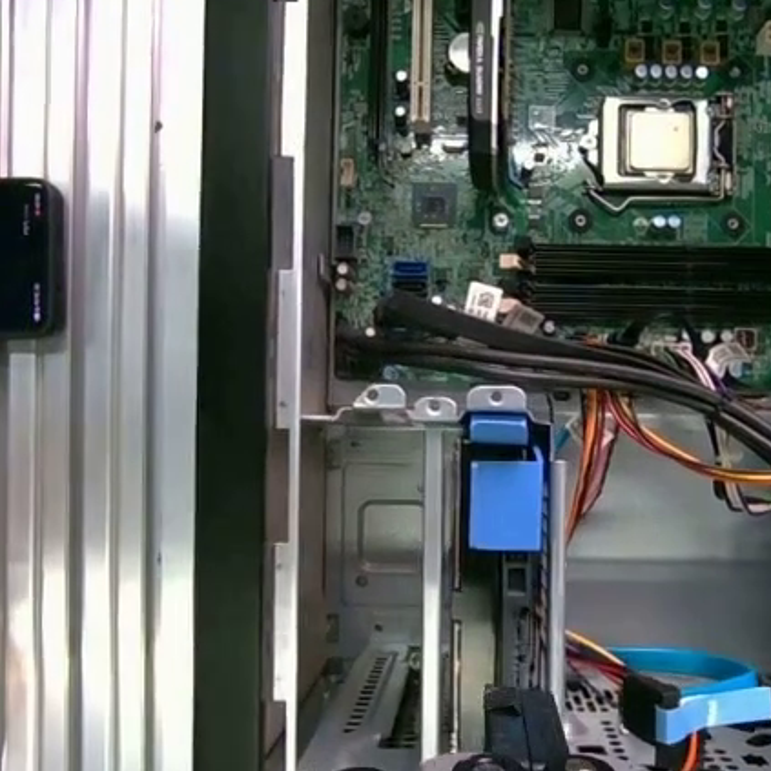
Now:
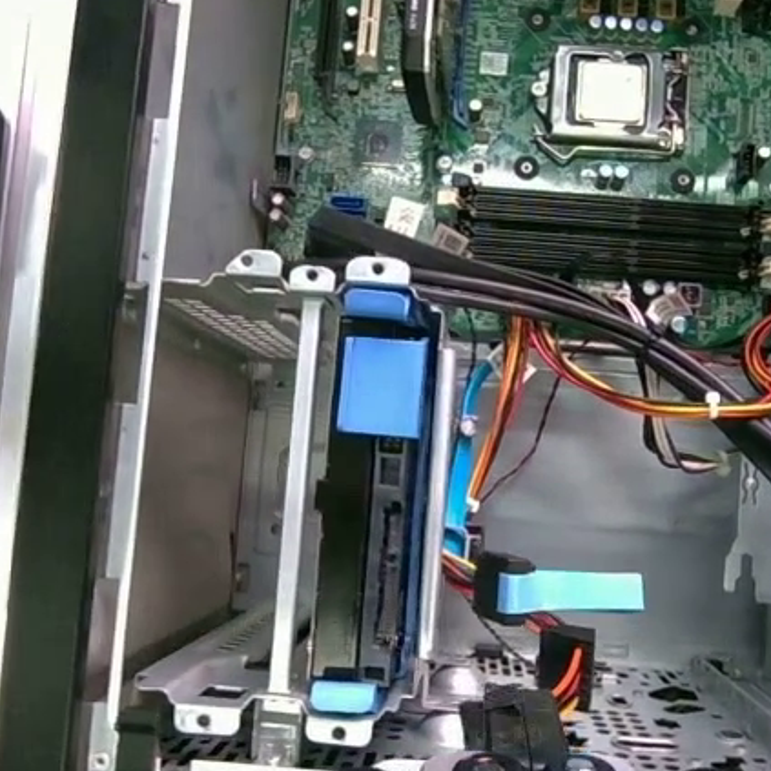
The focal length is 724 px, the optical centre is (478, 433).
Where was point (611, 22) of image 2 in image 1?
[656, 71]
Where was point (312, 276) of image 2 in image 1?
[434, 406]
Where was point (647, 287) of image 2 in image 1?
[705, 334]
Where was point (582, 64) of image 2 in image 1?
[630, 115]
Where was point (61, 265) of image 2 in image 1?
[210, 421]
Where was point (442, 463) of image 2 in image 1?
[560, 564]
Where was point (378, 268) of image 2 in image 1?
[496, 396]
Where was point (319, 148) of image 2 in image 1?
[377, 212]
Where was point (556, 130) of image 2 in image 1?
[608, 181]
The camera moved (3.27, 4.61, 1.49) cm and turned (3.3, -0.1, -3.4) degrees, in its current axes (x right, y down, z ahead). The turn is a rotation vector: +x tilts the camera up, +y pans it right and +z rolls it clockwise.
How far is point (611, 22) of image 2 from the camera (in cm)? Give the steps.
Same point in image 1: (656, 71)
Lens distortion: small
Without the rotation = (656, 71) rotated by (-3.3, 0.1, 3.4) degrees = (672, 132)
Parallax in y = 132 - 22 = 110 px
Pixels from centre = 132 - 433 = -301 px
Depth = (focal length × move down - pixels from centre × move ahead) / parallax = (724 × 4.61 - (-301) × 1.49) / 110 = (3337.64 - (-448.49)) / 110 = 3786.13 / 110 = 34.4 cm
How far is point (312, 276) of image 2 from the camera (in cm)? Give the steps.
Same point in image 1: (434, 406)
Lens distortion: small
Without the rotation = (434, 406) rotated by (-3.3, 0.1, 3.4) degrees = (436, 445)
Parallax in y = 445 - 276 = 169 px
Pixels from centre = 445 - 433 = 12 px
Depth = (focal length × move down - pixels from centre × move ahead) / parallax = (724 × 4.61 - 12 × 1.49) / 169 = (3337.64 - 17.88) / 169 = 3319.76 / 169 = 19.6 cm
